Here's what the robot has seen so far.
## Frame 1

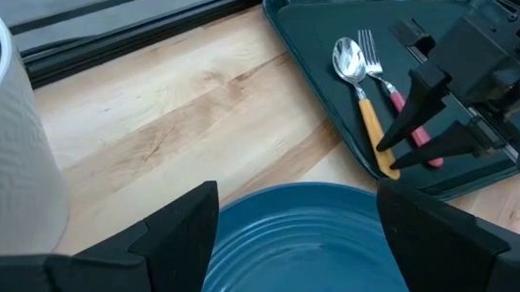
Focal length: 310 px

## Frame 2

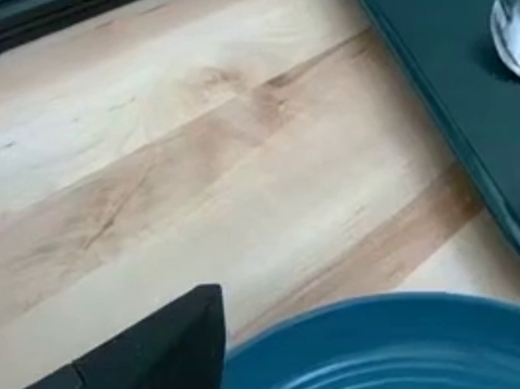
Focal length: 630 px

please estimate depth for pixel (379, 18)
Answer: Around 37.6 cm
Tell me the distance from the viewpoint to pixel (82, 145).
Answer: Around 31.8 cm
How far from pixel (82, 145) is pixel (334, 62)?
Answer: Around 15.1 cm
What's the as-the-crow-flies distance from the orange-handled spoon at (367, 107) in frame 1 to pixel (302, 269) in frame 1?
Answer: Around 19.3 cm
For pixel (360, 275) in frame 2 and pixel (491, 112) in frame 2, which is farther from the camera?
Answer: Pixel (491, 112) in frame 2
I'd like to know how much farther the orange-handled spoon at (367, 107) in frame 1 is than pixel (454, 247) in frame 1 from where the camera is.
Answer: Around 27.5 cm
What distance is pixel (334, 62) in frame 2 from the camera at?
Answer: Around 37.3 cm
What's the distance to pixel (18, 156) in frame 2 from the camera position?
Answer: Around 31.0 cm
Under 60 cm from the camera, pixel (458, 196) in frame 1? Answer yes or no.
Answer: Yes
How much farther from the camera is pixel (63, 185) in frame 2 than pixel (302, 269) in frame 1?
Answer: 6.7 cm
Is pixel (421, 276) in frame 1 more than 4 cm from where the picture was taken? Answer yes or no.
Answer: Yes
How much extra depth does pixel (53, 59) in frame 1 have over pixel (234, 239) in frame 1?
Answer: Around 7.7 cm
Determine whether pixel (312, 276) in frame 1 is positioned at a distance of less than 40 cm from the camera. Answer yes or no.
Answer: Yes
